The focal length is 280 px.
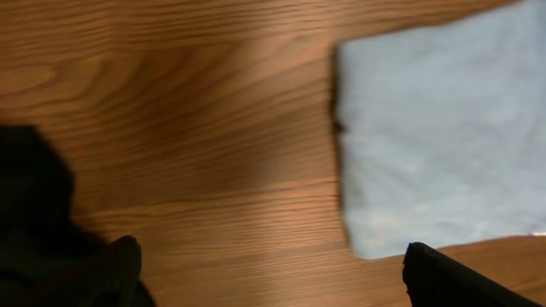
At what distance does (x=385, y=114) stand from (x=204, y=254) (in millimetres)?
209

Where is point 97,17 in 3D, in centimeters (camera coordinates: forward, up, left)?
(19.0, 9.5, 12.3)

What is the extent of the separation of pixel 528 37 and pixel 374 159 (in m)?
0.15

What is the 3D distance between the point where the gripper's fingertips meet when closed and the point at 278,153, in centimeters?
14.5

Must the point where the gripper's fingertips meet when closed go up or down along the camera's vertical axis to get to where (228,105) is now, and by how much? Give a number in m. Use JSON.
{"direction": "up", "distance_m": 0.072}

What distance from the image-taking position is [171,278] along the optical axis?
27.3 cm

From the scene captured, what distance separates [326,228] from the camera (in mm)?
266

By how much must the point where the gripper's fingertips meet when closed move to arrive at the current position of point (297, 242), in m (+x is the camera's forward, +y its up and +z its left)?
(0.174, -0.052, -0.023)

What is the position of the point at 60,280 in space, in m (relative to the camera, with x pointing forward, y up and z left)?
(0.063, -0.029, 0.049)

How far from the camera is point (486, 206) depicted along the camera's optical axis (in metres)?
0.27

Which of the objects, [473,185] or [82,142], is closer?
[82,142]

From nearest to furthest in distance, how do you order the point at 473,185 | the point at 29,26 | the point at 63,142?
1. the point at 29,26
2. the point at 63,142
3. the point at 473,185

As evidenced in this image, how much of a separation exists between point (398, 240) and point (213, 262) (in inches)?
7.30

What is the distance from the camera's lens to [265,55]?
0.21 m

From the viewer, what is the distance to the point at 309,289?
292 mm

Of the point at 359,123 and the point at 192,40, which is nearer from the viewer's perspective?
the point at 192,40

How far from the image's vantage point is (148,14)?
0.631 feet

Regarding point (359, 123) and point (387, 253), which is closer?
point (359, 123)

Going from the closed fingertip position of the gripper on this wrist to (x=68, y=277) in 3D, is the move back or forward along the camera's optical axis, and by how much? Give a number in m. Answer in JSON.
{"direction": "back", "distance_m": 0.031}

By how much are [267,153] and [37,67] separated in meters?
0.18

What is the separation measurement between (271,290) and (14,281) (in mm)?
225

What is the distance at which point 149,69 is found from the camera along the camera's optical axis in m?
0.20

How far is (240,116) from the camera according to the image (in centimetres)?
22.2

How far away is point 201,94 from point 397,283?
0.919ft

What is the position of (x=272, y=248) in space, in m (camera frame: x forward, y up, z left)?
(0.270, -0.092, 0.002)

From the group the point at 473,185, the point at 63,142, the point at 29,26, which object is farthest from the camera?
the point at 473,185

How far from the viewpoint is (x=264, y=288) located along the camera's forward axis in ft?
0.94
